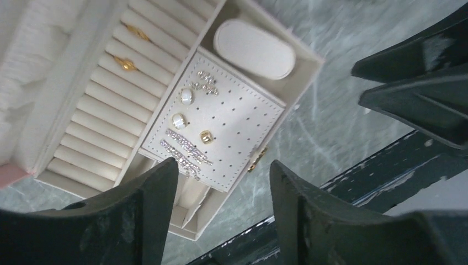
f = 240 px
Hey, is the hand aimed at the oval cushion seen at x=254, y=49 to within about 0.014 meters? no
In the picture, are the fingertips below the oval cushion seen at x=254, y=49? yes
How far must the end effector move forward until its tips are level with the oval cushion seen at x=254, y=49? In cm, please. 9.9
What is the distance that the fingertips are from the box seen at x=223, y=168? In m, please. 0.089
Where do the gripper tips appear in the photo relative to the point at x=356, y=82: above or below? below
